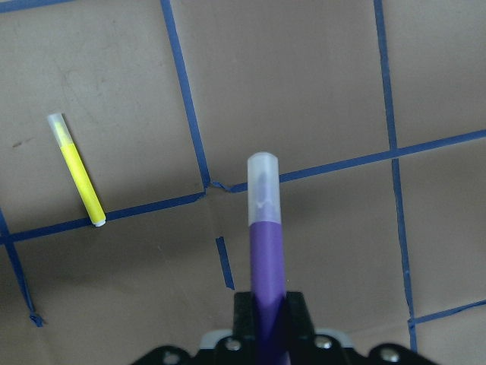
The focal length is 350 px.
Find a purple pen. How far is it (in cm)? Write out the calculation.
Location: (263, 188)
Endpoints: (250, 259), (283, 257)
Size in pixels = sqrt((283 - 250)**2 + (259 - 257)**2) = 33 px
Actual size ~ 1.6 cm
Distance = focal length * actual size / size in pixels = 350 * 1.6 / 33 = 17.0 cm
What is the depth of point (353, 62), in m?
0.418
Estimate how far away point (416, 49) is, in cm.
42.5
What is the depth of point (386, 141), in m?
0.442
